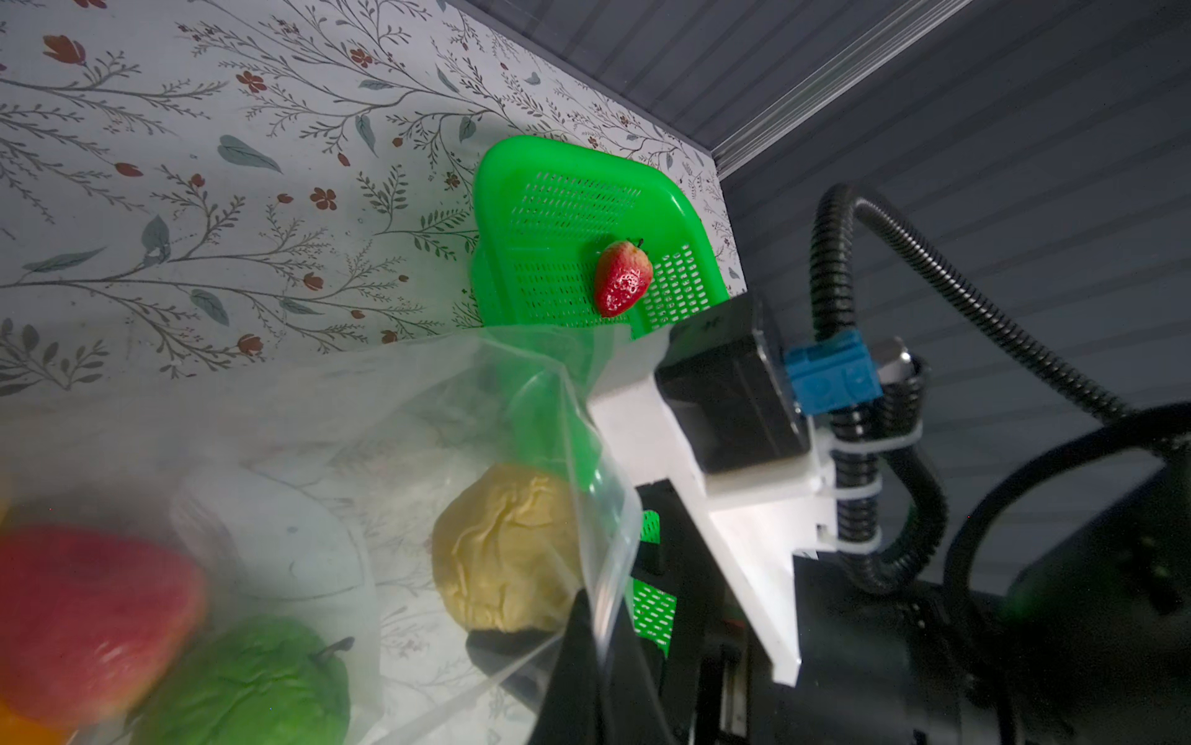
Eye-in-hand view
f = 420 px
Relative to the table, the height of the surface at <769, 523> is 24cm.
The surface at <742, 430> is 26cm above the table.
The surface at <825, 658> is 24cm above the table.
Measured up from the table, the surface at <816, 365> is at 27cm.
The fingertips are 22cm off the table.
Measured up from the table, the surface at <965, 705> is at 27cm.
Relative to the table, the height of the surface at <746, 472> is 25cm.
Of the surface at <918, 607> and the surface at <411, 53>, the surface at <411, 53> is lower.
